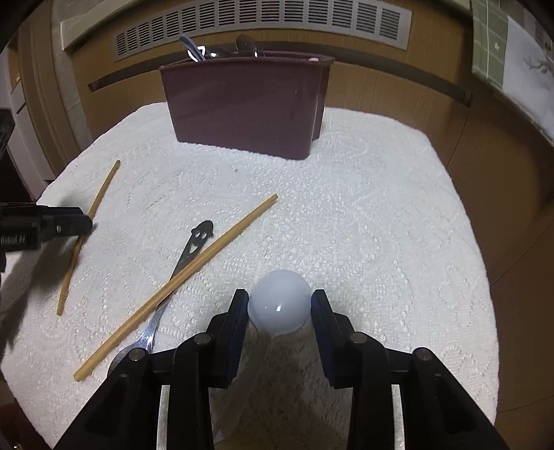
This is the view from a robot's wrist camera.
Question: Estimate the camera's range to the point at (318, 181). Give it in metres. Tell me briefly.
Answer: Close to 0.203 m.

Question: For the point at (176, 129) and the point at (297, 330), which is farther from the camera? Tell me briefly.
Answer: The point at (176, 129) is deeper.

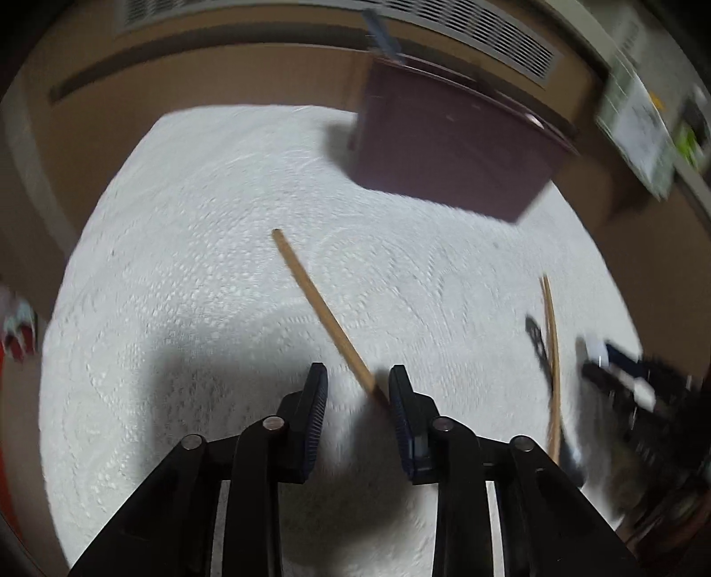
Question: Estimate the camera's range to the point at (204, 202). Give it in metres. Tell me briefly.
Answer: Close to 0.166 m.

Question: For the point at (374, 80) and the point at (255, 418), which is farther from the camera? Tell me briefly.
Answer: The point at (374, 80) is deeper.

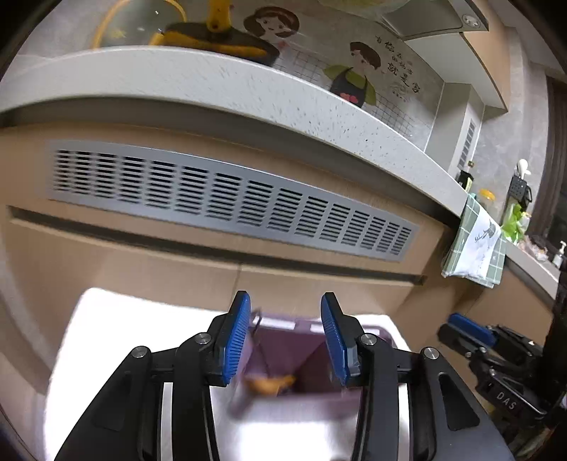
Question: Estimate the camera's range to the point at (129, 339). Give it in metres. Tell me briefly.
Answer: Close to 0.207 m.

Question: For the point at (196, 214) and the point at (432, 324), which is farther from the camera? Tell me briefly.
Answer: The point at (432, 324) is deeper.

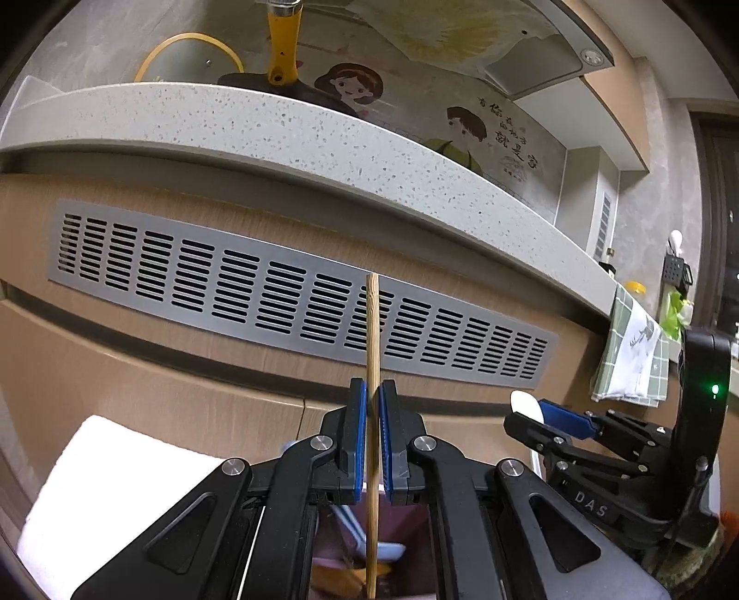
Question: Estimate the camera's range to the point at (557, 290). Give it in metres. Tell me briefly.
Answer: Close to 0.291 m.

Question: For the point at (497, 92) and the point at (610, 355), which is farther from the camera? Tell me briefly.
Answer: The point at (497, 92) is deeper.

